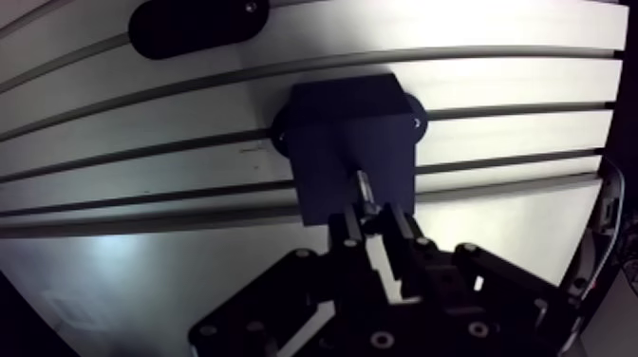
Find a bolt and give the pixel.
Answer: column 364, row 188
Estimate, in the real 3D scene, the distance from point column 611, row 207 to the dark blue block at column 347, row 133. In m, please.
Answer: 0.324
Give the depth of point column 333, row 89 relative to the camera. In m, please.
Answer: 0.236
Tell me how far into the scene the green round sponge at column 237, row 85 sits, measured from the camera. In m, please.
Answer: Not visible.
